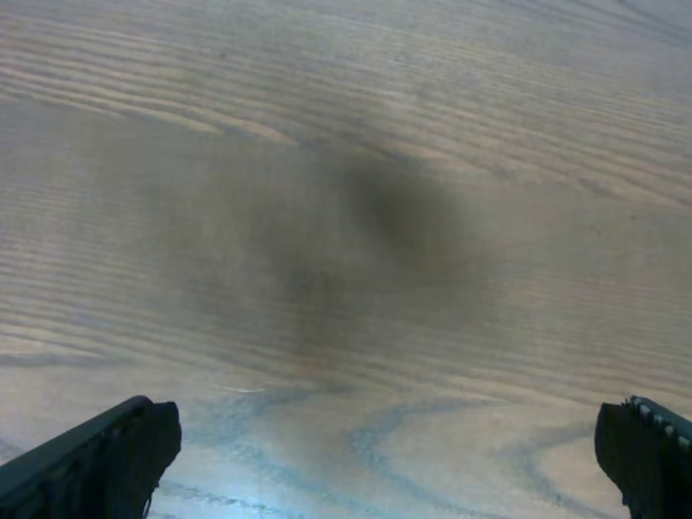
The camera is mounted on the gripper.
Checking: how far is point (417, 296) from my camera right now?
Answer:
34.5 centimeters
Given 10 centimeters, is point (74, 477) nearer the camera than that? Return a boolean.
Answer:
true
Distance from camera to point (327, 84) minus distance to point (394, 449): what is it?
Answer:
9.2 centimeters
How far is point (525, 293) from me, looking through this camera?
Answer:
35.0 centimeters
Q: distance between point (525, 293) and point (237, 202)?
Answer:
23.0 centimeters
If I drew a straight line from point (74, 477) to point (417, 296), how long would it be?
Answer:
28.8 centimeters
Compute the depth of point (237, 202) in camera coordinates.
Answer:
36.2 centimeters
